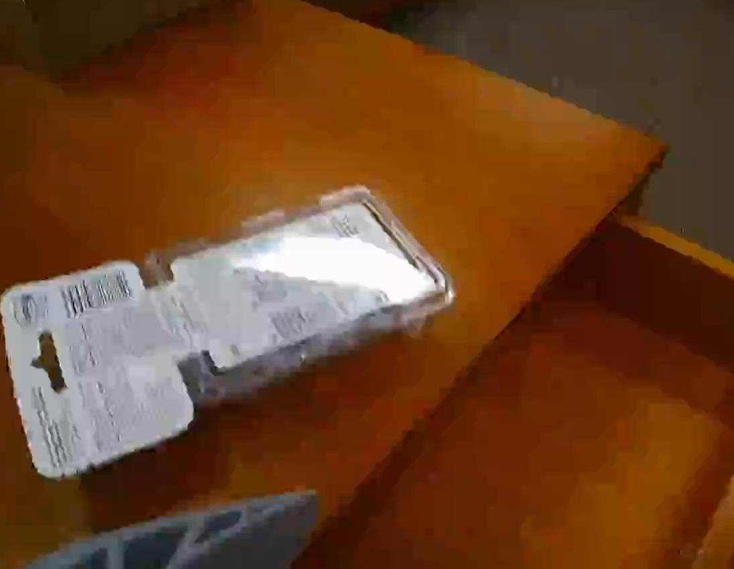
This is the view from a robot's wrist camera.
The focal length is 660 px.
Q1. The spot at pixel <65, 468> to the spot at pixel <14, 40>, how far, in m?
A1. 0.394

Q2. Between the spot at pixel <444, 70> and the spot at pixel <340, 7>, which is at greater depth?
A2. spot at pixel <340, 7>

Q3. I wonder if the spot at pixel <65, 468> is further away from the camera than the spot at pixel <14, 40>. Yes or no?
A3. no

